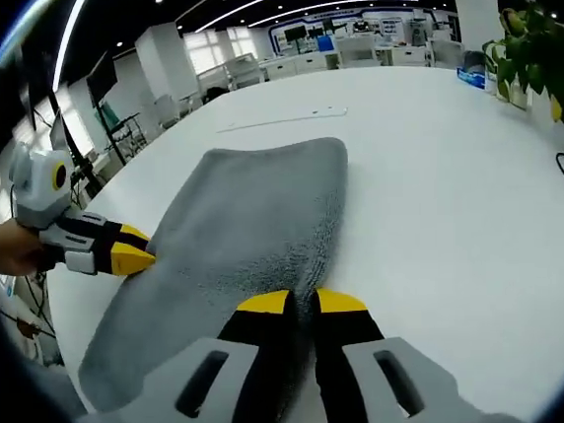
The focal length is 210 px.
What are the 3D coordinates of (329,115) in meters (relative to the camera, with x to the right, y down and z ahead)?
(0.084, -0.171, 0.338)

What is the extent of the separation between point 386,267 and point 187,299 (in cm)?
14.6

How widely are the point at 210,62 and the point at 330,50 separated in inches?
160.51

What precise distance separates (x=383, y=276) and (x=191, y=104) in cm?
358.0

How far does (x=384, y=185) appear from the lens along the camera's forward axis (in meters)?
0.182

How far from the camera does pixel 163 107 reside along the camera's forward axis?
107.17 inches

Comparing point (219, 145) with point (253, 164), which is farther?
point (219, 145)

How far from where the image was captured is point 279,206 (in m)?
0.172

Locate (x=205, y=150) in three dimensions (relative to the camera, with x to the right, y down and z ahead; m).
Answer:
(-0.155, -0.120, 0.387)

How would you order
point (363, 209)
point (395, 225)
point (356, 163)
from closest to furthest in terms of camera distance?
point (395, 225) → point (363, 209) → point (356, 163)

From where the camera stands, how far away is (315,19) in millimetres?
4288

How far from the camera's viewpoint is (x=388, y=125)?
0.261 metres

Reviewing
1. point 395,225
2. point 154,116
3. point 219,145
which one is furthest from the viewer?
point 154,116

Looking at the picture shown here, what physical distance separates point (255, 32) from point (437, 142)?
7.952 metres

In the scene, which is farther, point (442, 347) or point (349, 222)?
point (349, 222)

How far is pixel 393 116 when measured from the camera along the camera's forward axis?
0.279 metres

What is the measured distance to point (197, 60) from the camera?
13.616ft

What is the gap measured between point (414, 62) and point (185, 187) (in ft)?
8.648

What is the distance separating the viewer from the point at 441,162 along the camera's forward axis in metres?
0.178

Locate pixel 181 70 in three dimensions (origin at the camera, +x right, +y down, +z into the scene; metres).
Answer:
(-2.204, -2.932, 3.303)

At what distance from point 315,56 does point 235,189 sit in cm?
258.2

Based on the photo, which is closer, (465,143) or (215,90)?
(465,143)

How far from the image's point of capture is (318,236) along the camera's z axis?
142mm
